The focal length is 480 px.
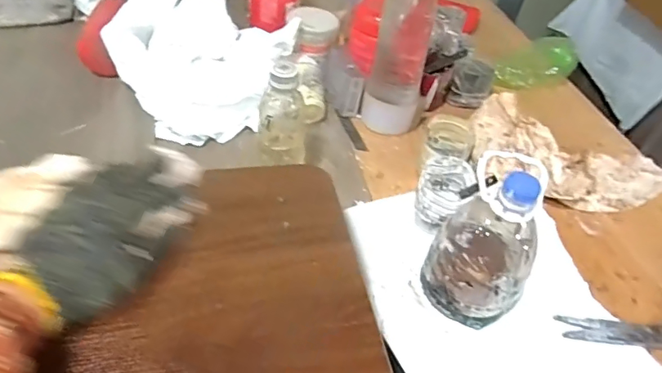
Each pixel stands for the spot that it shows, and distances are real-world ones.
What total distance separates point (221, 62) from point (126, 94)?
0.151 meters

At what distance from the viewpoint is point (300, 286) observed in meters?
0.393

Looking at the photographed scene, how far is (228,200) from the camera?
1.458 ft

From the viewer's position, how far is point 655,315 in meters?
0.537

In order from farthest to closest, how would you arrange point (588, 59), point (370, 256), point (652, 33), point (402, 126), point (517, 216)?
point (588, 59), point (652, 33), point (402, 126), point (370, 256), point (517, 216)

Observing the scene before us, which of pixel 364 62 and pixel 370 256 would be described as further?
pixel 364 62

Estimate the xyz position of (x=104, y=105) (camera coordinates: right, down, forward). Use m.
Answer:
(-0.327, -0.117, 0.698)

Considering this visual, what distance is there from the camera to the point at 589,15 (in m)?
1.260

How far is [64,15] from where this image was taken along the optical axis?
0.818 m

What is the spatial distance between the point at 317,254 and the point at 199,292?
102 millimetres

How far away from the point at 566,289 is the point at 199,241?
41.0 cm

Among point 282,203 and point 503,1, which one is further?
point 503,1

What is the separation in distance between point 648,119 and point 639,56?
0.151 m

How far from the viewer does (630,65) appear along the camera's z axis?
116.2cm

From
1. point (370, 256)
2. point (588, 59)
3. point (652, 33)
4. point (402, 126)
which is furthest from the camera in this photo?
point (588, 59)

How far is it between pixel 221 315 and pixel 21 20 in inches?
27.93

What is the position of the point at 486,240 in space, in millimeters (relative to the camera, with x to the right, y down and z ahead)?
(145, 51, 452)

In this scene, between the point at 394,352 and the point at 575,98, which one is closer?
the point at 394,352

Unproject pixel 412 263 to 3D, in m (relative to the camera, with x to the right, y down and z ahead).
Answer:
(0.093, 0.088, 0.553)

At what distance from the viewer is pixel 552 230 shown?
0.609m

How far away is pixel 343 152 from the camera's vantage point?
68.0 centimetres

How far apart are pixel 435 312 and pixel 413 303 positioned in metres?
0.025

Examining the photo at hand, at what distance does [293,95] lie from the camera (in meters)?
0.528
